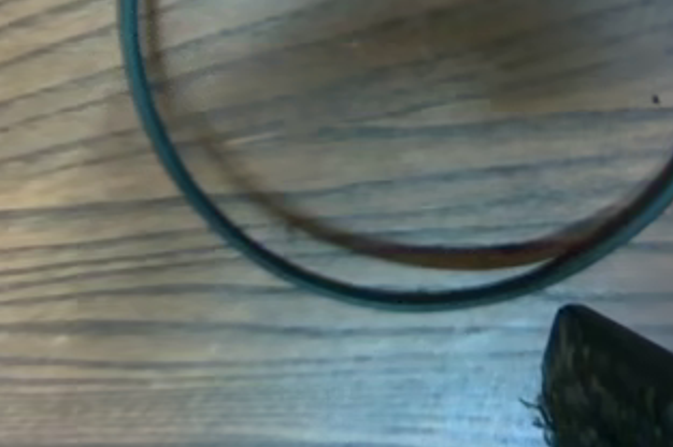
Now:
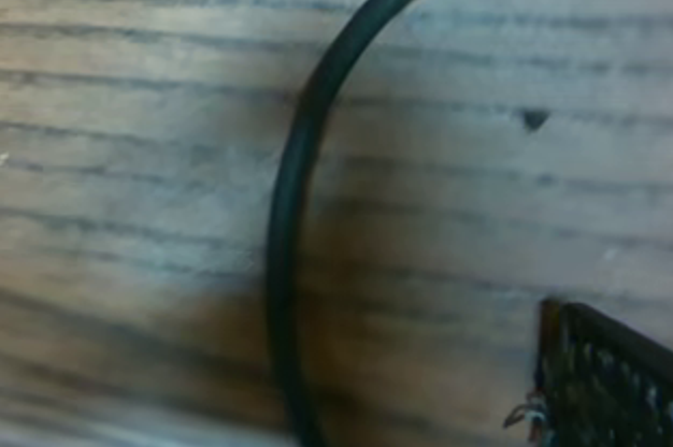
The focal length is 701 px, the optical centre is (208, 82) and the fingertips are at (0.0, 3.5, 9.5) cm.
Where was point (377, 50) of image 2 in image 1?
out of view
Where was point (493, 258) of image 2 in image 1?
[285, 79]
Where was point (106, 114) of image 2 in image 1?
[27, 80]
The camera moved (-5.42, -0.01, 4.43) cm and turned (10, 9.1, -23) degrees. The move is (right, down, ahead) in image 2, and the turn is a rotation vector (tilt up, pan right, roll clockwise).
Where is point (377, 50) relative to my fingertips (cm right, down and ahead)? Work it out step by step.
In image 1: out of view, so can't triangulate
Depth by eye ≈ 10.7 cm
Right of the camera = (x - centre x) * depth / focal length = (377 - 208) * 10.7 / 701 = 2.6 cm
Down from the camera = (y - centre y) * depth / focal length = (50 - 82) * 10.7 / 701 = -0.5 cm
Offset = (right, down, depth) - fingertips = (2.6, -0.5, 10.7) - (0.0, 3.5, 9.5) = (2.6, -4.0, 1.2) cm
Between the fingers? no
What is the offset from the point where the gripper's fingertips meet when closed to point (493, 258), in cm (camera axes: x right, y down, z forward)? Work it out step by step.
In image 1: (285, 79)
Lens distortion: small
With the camera's turn undone = (285, 79) rotated by (-10, -9.1, 23) degrees = (147, 208)
Disparity in x = 147 - 493 = -346 px
Pixels from centre = 147 - 208 = -61 px
Depth = (focal length * move right - pixels from centre * move ahead) / disparity = (701 * (-5.42) - (-61) * 4.43) / (-346) = (-3799.42 - (-270.23)) / (-346) = -3529.19 / (-346) = 10.2 cm
Right of the camera = (x - centre x) * depth / focal length = (493 - 208) * 10.2 / 701 = 4.1 cm
Down from the camera = (y - centre y) * depth / focal length = (258 - 82) * 10.2 / 701 = 2.6 cm
Offset = (right, down, depth) - fingertips = (4.1, 2.6, 10.2) - (0.0, 3.5, 9.5) = (4.1, -0.9, 0.7) cm
Between the fingers? maybe
